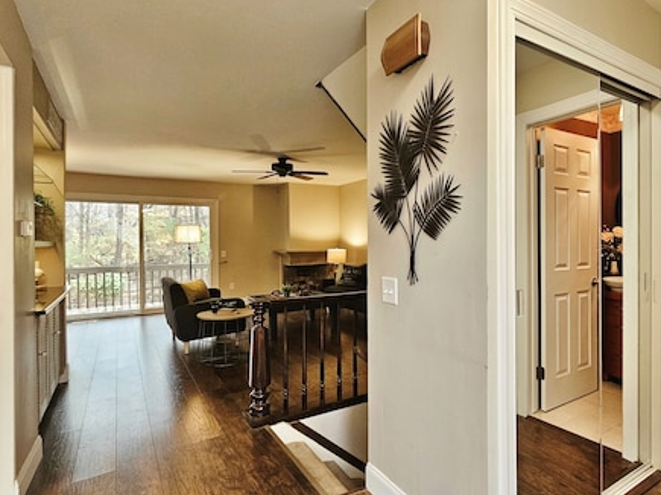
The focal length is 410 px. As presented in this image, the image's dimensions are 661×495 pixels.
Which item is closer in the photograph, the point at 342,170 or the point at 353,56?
the point at 353,56

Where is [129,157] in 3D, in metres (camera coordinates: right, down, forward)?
(-2.76, -1.29, 6.24)

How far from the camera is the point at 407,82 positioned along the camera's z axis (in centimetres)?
183

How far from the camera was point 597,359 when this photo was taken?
2.02m

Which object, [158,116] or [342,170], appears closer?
[158,116]

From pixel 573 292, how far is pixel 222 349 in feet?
14.3

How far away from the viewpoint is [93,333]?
260 inches

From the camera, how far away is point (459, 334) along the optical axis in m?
1.54

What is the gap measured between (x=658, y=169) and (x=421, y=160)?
1.42 metres

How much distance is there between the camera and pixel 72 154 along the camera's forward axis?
20.0 ft

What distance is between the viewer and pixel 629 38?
6.00 ft

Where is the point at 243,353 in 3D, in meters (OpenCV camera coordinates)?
(-0.99, 1.26, 5.20)

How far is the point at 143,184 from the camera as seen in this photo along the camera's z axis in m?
7.97

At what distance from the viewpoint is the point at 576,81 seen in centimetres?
175

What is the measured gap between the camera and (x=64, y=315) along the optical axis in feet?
14.5

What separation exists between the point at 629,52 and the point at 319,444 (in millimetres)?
3426

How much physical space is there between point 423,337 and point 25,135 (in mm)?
2456

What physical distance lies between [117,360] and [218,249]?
3533mm

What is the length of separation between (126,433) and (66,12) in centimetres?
267

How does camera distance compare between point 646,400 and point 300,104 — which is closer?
point 646,400

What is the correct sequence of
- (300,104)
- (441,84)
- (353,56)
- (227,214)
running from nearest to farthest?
1. (441,84)
2. (353,56)
3. (300,104)
4. (227,214)

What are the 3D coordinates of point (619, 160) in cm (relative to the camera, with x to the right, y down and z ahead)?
(165, -50, 213)

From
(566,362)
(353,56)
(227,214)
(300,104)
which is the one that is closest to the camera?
(566,362)
